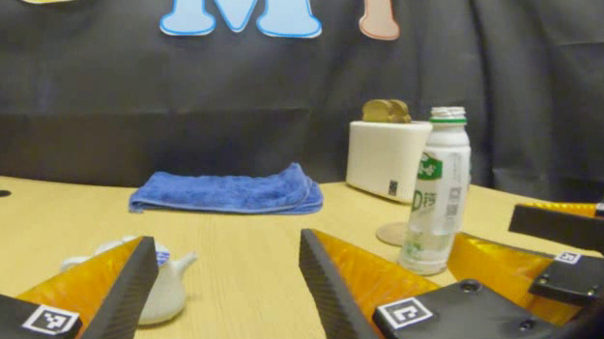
the camera and the spot at pixel 85,55 less than 0.29 meters apart? Write 1 for yes and 0 for no. 0
please estimate depth for the spot at pixel 297,51
Measure in m. Reply in plain English. 0.665 meters or so.
Ranking the bottle at 439,190 and the small white teapot at 168,296 by distance from the camera, which comes out farther? Reply in plain English. The bottle lies farther out.
the spot at pixel 164,80 further from lens than the spot at pixel 114,285
Write 1 for yes and 0 for no. 1
I'd like to know which is nearer the camera: the spot at pixel 291,59 or the folded blue towel at 226,193. Reply in plain English. The folded blue towel at 226,193 is in front.
